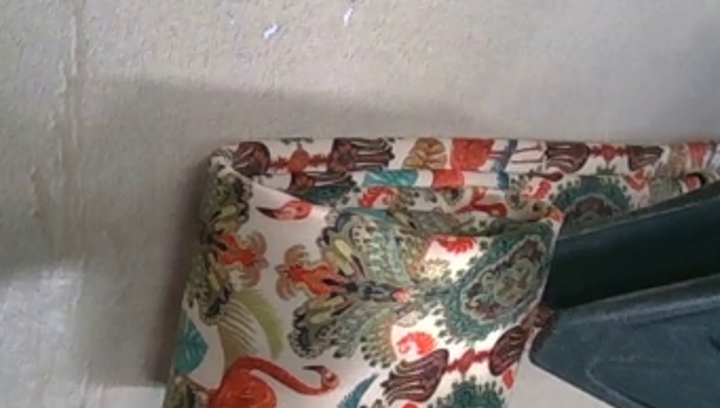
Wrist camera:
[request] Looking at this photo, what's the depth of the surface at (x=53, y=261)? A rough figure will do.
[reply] approximately 0.16 m
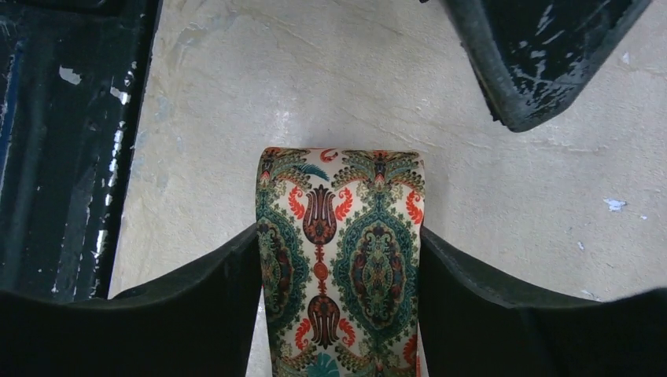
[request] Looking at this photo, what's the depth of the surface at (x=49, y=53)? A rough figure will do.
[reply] approximately 0.17 m
